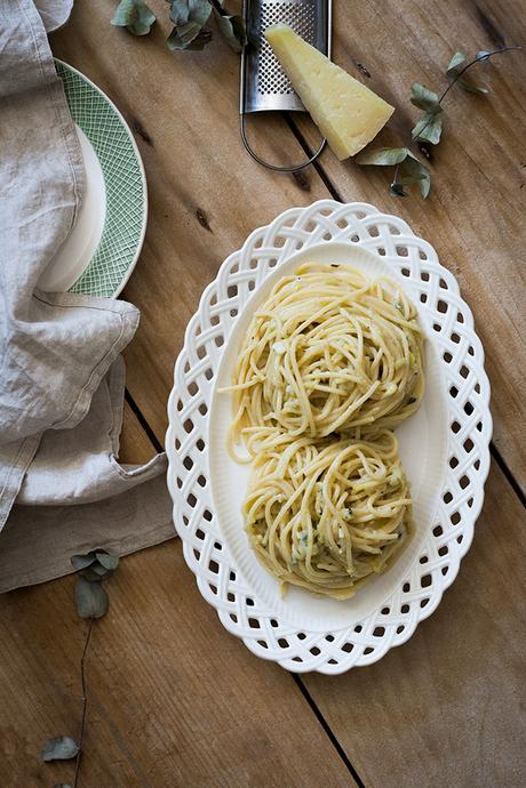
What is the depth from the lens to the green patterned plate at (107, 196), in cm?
107.3
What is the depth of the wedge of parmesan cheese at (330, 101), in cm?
106.9
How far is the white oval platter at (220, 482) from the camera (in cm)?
105.7
